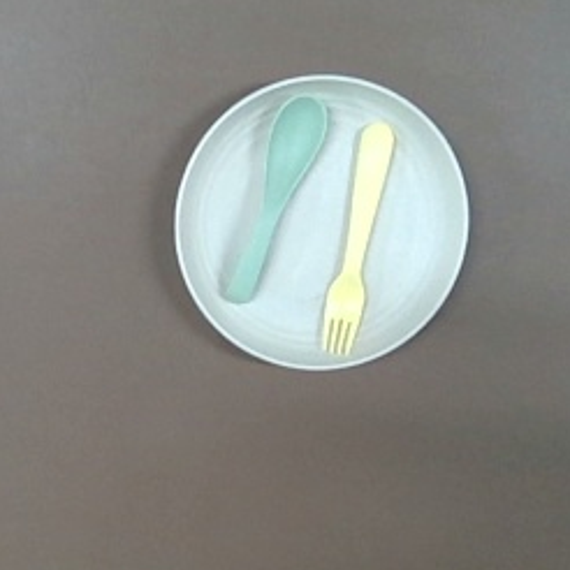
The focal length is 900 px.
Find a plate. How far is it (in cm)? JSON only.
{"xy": [420, 230], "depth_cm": 62.9}
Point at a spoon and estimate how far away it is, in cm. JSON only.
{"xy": [297, 135], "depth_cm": 60.7}
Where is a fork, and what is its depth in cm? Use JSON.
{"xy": [374, 149], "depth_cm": 61.4}
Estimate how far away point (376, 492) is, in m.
0.665
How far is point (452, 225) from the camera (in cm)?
61.8
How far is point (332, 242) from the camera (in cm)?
63.2
